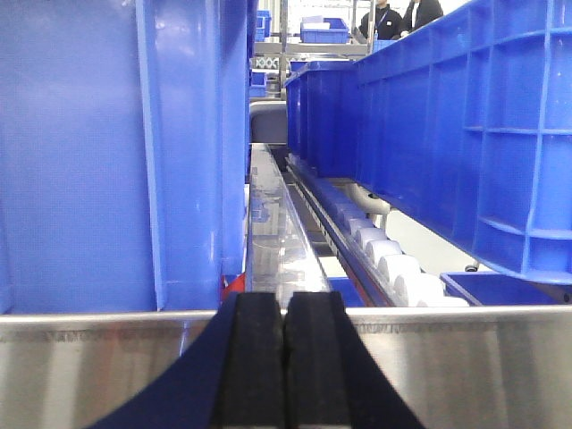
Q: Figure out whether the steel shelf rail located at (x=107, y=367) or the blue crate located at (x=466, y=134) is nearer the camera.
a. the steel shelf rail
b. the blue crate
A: a.
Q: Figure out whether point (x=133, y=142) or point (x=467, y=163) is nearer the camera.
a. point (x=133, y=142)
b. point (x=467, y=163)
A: a.
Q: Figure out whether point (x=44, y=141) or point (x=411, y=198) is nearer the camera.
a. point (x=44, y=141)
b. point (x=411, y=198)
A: a.
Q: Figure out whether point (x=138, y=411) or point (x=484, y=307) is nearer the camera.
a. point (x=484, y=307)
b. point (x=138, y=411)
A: b.
